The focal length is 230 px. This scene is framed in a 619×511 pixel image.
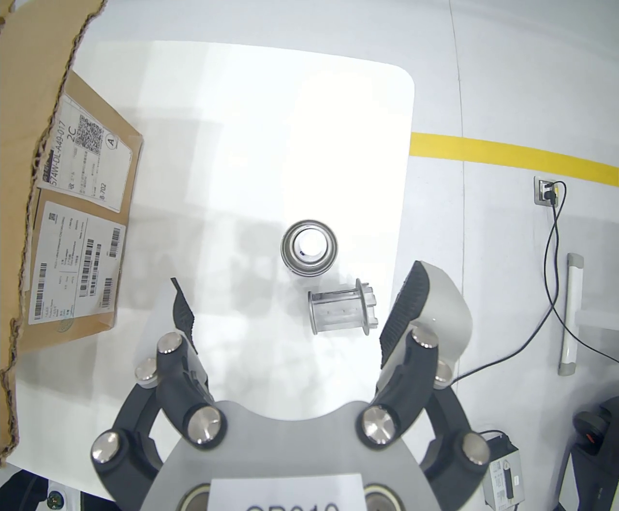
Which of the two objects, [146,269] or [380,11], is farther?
[380,11]

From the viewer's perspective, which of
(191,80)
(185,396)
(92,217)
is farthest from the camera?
(191,80)

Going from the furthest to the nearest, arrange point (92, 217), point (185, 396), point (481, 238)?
1. point (481, 238)
2. point (92, 217)
3. point (185, 396)

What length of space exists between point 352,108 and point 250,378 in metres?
0.350

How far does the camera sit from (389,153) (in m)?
0.287

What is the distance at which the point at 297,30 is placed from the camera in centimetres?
96.5

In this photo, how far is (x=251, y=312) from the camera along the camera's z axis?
0.273 m

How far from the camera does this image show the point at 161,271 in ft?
0.896

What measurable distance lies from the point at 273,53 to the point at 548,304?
1227 mm

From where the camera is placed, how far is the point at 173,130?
0.917ft

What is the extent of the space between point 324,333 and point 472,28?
161.4cm

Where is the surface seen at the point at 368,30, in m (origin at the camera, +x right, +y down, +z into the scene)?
(0.302, -1.024, 0.974)

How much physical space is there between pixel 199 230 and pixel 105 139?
124 millimetres

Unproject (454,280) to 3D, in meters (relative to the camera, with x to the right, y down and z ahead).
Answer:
(0.551, 0.083, 0.834)

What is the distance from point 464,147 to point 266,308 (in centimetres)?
105.2

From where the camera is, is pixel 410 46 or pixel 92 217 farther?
pixel 410 46

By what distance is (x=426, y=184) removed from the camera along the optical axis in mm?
860

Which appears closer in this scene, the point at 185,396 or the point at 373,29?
the point at 185,396

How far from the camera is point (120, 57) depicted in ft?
0.919

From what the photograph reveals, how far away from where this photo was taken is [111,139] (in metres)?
0.223

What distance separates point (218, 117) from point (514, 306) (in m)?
1.112

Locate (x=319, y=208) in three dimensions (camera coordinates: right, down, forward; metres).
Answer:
(0.021, -0.057, 0.280)

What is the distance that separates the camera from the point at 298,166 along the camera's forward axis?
0.282 m
